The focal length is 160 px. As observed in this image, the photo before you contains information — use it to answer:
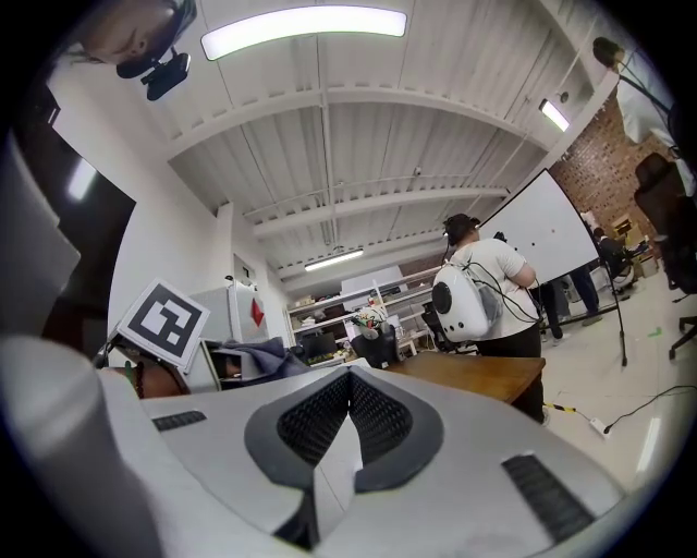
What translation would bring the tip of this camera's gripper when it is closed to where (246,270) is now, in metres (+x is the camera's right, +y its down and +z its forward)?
(-1.194, -0.167, 1.602)

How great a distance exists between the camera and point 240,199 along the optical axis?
5.624 ft

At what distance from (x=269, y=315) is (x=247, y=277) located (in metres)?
0.928

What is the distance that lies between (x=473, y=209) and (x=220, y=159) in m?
5.063

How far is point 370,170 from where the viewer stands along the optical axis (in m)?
1.974

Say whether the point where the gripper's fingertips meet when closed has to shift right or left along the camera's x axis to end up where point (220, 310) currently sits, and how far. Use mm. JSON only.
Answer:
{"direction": "left", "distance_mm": 672}

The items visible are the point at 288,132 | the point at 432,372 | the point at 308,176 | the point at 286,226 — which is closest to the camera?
the point at 432,372

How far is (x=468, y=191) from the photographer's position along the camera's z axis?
8.801 feet

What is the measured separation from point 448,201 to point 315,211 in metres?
2.806

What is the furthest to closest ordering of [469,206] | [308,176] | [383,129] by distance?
[469,206] > [308,176] > [383,129]

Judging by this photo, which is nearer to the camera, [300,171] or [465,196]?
[300,171]

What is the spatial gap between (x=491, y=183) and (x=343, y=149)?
11.549 feet

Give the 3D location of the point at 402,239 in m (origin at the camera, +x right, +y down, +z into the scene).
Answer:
(1.336, -1.074, 4.068)

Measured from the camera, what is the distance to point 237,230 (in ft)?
5.498

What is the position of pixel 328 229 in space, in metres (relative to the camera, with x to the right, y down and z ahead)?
(-0.410, -0.940, 2.912)

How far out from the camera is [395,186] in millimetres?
2381

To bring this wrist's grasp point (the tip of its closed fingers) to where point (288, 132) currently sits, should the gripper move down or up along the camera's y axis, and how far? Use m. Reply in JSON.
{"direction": "up", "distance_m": 1.502}

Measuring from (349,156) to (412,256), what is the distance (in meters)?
3.150

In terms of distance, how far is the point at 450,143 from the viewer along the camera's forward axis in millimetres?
1714

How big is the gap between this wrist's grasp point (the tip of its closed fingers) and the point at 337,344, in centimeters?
332.0

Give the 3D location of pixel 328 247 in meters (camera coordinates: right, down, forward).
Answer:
(-0.487, -0.714, 3.511)

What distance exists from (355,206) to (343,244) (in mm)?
1265

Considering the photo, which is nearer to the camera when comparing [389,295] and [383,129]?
[383,129]

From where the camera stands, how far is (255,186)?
1.648 m

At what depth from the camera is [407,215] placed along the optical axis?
3.200 m

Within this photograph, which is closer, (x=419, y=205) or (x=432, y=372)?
(x=432, y=372)

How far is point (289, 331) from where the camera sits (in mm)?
3131
